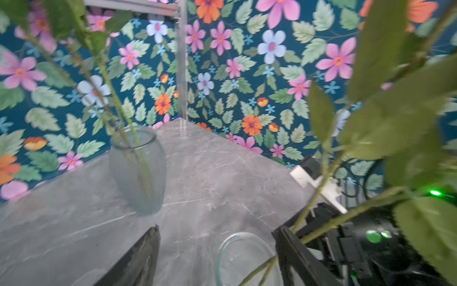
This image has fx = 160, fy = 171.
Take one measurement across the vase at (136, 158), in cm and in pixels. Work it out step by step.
True span ≈ 19.0 cm
Edges: (135, 126), (139, 214)
Span in pixels = √((139 - 135)² + (214 - 126)²) = 88 px
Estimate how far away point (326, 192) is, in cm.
24.3
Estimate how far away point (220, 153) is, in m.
0.60
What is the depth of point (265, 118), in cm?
62.3
